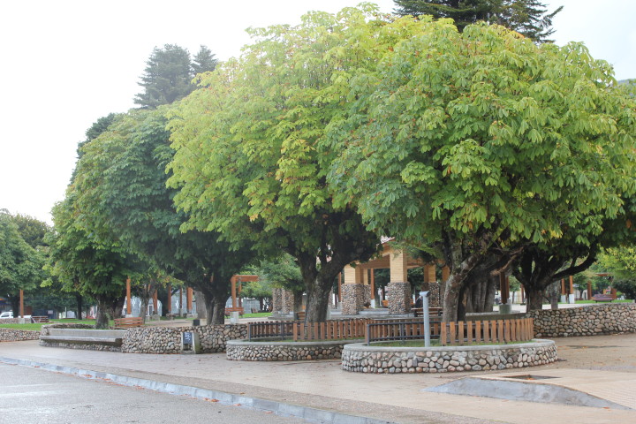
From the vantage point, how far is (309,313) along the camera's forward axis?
24547 millimetres

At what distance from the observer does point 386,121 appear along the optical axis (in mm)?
16328

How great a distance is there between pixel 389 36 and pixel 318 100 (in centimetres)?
324

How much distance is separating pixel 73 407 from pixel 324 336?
11.8 m

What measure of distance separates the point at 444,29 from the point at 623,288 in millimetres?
57525

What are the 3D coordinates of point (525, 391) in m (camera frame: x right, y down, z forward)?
(3.19, 2.77, 10.70)

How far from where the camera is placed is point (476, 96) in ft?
50.0

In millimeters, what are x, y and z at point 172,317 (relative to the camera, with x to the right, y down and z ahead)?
(-13987, 10160, 66812)

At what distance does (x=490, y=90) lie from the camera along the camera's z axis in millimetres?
15242

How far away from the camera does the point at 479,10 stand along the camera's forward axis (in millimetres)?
33156

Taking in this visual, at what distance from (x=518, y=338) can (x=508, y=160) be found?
495cm

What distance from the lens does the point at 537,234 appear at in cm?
1623

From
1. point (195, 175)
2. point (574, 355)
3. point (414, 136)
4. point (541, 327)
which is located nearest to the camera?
point (414, 136)

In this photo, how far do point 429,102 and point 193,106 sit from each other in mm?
10925

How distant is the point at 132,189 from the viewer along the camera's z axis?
26203mm

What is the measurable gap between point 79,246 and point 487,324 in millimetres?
26366

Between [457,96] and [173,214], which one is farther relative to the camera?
[173,214]

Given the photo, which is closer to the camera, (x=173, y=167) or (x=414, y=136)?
(x=414, y=136)

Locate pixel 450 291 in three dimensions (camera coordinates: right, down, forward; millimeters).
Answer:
(3478, 2082, 18281)

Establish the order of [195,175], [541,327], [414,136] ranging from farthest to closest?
[541,327] → [195,175] → [414,136]

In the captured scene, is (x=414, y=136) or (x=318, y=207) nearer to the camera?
(x=414, y=136)

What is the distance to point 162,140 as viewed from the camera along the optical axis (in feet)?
89.7

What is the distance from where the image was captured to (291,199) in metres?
20.6
